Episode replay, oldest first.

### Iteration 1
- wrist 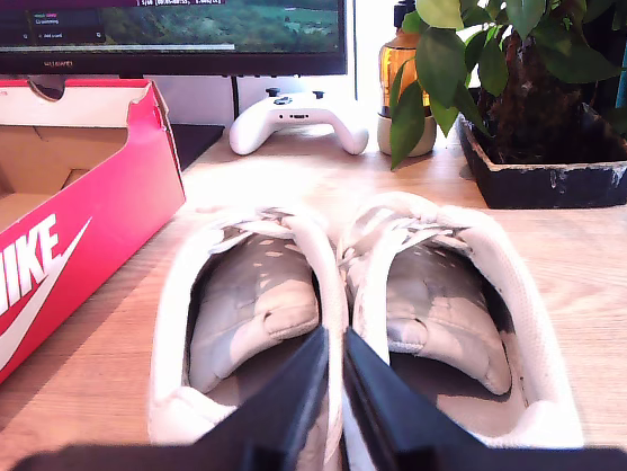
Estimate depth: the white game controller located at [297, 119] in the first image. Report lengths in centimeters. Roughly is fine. 57 centimetres
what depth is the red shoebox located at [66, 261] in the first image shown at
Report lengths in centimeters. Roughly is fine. 33 centimetres

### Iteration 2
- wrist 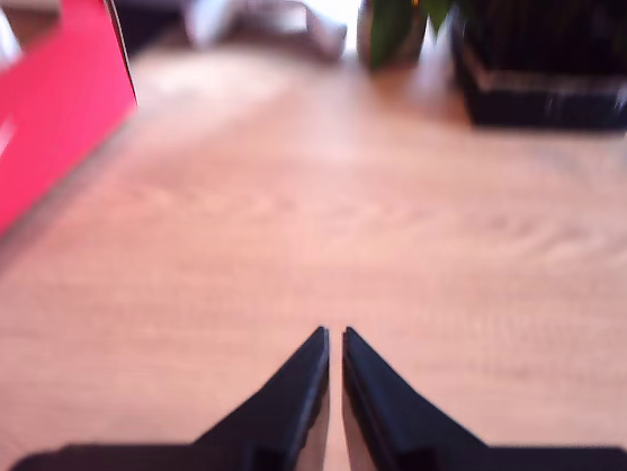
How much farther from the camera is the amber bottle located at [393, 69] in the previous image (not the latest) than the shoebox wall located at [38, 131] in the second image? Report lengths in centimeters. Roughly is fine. 18 centimetres
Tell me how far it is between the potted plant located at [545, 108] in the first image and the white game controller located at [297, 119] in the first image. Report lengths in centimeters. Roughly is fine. 25 centimetres
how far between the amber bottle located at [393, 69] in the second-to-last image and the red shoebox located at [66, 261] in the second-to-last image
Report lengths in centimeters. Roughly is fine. 34 centimetres
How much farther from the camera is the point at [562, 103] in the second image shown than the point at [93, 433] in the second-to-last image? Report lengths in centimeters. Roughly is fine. 9 centimetres
